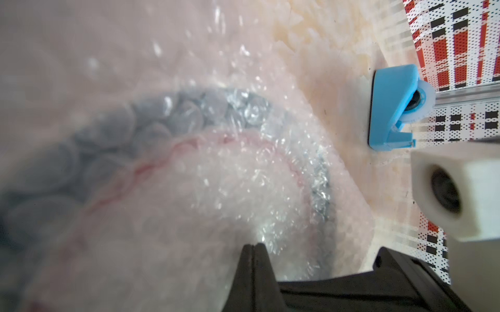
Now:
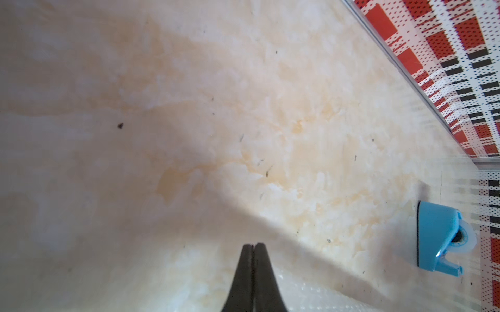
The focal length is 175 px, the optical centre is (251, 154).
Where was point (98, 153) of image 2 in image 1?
out of view
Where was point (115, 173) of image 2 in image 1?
out of view
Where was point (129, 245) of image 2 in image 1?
out of view
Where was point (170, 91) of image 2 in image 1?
out of view
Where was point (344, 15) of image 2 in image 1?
out of view
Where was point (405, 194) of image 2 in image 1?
[361, 44]
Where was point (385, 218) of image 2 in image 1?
[331, 41]
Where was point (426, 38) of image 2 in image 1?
out of view
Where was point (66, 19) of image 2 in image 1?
out of view
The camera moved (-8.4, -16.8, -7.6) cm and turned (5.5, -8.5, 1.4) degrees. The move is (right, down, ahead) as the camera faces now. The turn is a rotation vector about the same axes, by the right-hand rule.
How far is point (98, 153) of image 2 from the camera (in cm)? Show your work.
Same point in image 1: out of view, so can't triangulate
Depth: about 8.8 cm
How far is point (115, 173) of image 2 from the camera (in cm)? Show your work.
Same point in image 1: out of view, so can't triangulate
Depth: about 9.1 cm
